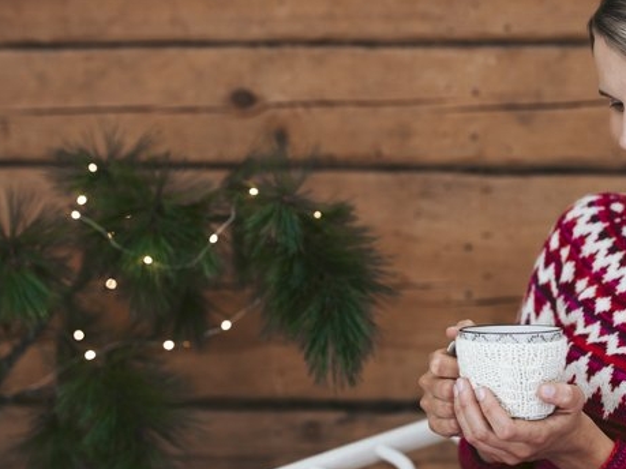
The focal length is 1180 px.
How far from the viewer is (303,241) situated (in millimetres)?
1342

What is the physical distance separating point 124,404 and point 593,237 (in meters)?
0.56

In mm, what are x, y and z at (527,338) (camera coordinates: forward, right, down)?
(938, 171, 84)

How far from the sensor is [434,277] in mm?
1718

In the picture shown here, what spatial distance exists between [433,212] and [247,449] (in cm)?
45

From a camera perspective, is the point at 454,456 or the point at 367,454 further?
the point at 454,456

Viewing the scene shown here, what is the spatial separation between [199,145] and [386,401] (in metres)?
0.47

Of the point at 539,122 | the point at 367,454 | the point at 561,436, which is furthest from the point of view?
the point at 539,122

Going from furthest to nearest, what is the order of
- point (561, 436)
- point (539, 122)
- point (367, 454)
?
point (539, 122) > point (367, 454) > point (561, 436)

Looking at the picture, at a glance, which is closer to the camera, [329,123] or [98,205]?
[98,205]

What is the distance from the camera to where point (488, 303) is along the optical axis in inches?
67.5

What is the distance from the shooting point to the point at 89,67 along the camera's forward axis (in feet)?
5.75

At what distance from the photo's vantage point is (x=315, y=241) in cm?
135

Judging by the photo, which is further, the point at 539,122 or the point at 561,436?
the point at 539,122

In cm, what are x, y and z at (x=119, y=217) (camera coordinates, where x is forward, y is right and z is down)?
(137, -22, -2)

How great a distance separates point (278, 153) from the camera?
1522 millimetres

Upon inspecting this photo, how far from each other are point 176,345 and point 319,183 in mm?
316

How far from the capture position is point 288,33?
1711 mm

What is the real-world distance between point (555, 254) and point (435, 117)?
461 millimetres

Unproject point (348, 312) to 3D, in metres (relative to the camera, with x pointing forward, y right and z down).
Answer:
(1.33, 0.04, 0.09)

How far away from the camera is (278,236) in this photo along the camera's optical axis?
1.32m

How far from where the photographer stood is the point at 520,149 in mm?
1687

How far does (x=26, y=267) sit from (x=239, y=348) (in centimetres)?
48
